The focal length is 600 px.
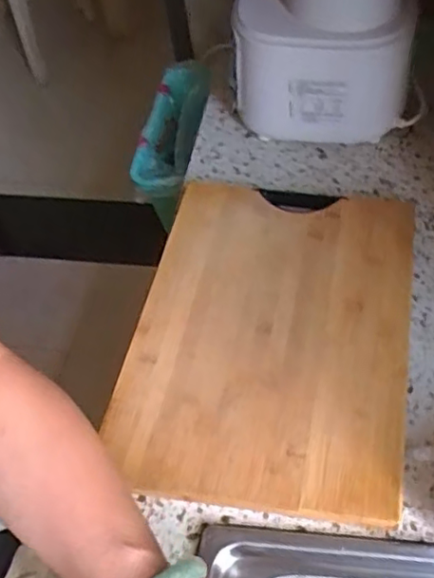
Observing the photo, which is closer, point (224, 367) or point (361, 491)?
point (361, 491)

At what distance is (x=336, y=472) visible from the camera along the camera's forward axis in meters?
0.543

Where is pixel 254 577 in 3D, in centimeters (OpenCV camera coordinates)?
(3.3, 25.5, 52.7)

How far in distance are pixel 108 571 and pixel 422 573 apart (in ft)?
1.062

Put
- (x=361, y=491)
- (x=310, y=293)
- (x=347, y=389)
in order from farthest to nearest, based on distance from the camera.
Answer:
(x=310, y=293) → (x=347, y=389) → (x=361, y=491)

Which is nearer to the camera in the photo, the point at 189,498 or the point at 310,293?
the point at 189,498

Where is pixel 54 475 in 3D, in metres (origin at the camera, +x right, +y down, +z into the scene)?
(-0.086, 0.102, 0.339)

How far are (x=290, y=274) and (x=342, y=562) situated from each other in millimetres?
317

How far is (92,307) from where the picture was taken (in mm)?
1835

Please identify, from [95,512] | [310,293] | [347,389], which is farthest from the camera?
[310,293]

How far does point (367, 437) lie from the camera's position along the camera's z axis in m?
0.557

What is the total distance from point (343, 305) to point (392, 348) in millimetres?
79

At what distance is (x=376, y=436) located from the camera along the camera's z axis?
556 mm

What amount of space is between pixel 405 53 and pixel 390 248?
0.259 m

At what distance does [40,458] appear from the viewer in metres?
0.345

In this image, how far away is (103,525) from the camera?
1.054ft

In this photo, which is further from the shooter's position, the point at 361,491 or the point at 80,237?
the point at 80,237

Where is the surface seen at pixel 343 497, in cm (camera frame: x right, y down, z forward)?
(11.4, 18.9, 53.0)

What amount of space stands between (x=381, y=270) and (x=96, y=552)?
47.1 cm

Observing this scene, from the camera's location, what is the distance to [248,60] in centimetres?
78.1

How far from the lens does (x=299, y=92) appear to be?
0.773 metres

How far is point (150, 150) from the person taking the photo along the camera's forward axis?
973 millimetres

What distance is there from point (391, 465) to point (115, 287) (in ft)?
4.460
